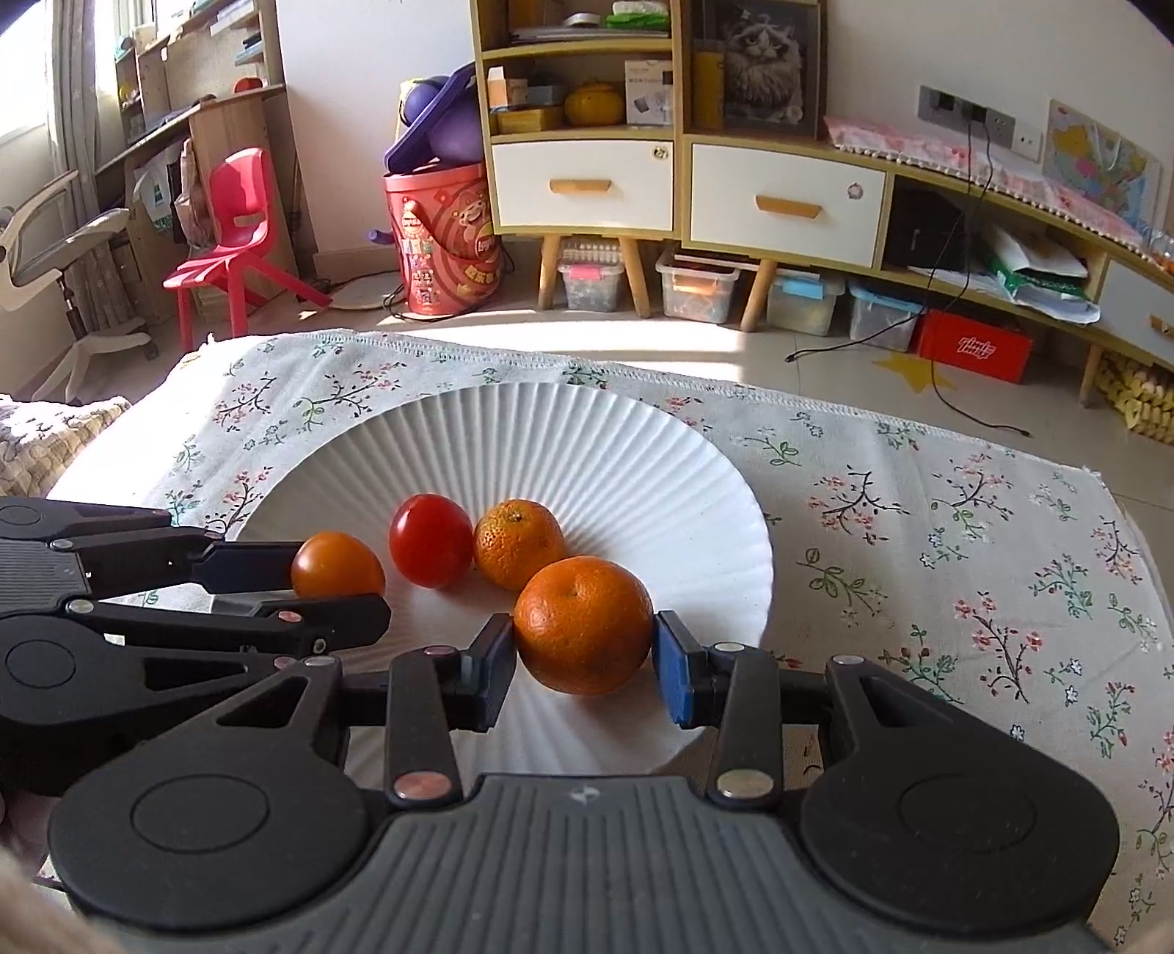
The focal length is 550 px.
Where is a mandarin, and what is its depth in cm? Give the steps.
Pixel: (585, 614)
Edge pixels: (583, 555), (583, 694)
Apparent size = 694 - 555 = 139 px
True size ≈ 3.5 cm
Distance = focal length × true size / apparent size = 550 × 3.5 / 139 = 13.8 cm
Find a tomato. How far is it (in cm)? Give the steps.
Pixel: (430, 538)
Edge pixels: (431, 494), (431, 588)
Apparent size = 588 - 494 = 94 px
True size ≈ 3.7 cm
Distance = focal length × true size / apparent size = 550 × 3.7 / 94 = 21.6 cm
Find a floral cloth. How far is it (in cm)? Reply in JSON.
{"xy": [980, 568], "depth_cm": 21.7}
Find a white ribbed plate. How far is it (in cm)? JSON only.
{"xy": [637, 492], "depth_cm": 22.4}
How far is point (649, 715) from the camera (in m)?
0.144
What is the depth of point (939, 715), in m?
0.064
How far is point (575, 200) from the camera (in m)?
0.942
